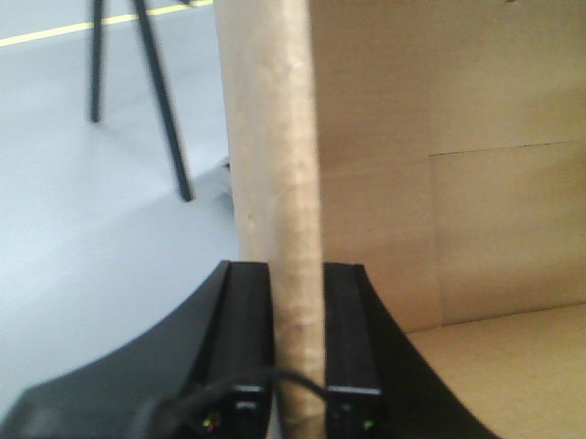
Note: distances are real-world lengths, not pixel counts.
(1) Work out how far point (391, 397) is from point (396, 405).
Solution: 0.2 cm
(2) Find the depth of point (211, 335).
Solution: 8.4 cm
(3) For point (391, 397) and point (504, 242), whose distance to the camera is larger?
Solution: point (504, 242)
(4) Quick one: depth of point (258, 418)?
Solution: 8.2 cm
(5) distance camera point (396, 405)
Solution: 7.0 cm
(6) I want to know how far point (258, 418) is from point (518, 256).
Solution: 31.5 cm
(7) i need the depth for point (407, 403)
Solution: 7.1 cm
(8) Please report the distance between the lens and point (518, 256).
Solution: 33.9 cm
